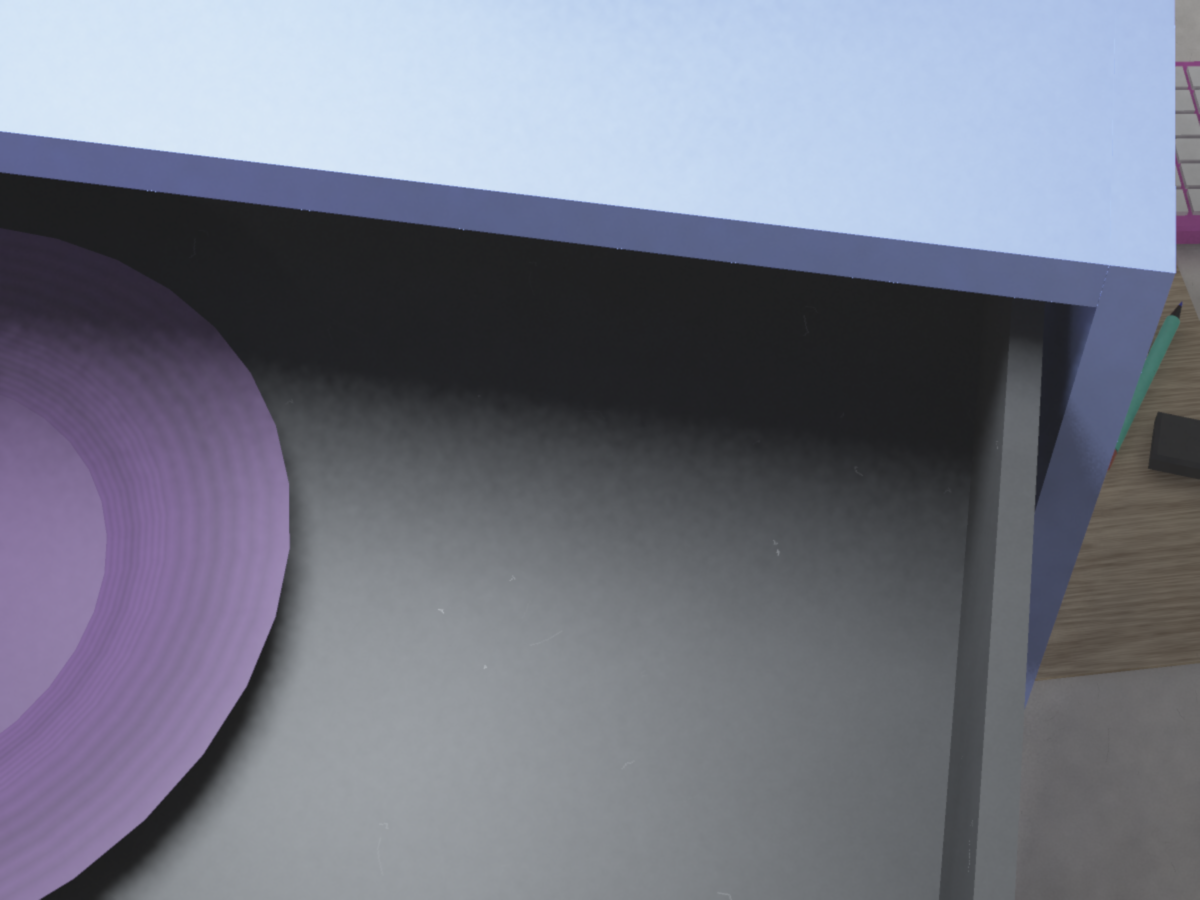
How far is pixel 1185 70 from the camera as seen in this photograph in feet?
3.511

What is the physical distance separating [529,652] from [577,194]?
120 millimetres

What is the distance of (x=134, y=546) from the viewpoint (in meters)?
0.501

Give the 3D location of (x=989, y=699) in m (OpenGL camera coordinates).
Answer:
(0.082, -0.053, -0.402)

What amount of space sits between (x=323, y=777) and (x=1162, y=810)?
18.65 inches

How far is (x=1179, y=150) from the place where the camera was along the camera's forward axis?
3.374 feet

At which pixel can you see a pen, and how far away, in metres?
(1149,371), 0.950 metres

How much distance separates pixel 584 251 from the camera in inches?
22.47

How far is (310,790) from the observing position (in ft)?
1.528

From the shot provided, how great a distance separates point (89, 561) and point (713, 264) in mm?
200

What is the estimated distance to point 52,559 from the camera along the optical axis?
0.502 meters

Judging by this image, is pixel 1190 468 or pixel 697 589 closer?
pixel 697 589

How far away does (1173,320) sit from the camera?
969mm

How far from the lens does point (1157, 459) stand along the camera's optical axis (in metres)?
0.914

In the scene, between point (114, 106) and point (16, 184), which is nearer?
point (114, 106)

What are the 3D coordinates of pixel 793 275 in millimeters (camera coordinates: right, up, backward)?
(57, 52, -564)

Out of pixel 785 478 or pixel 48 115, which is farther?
pixel 785 478

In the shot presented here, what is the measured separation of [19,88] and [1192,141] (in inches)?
28.89
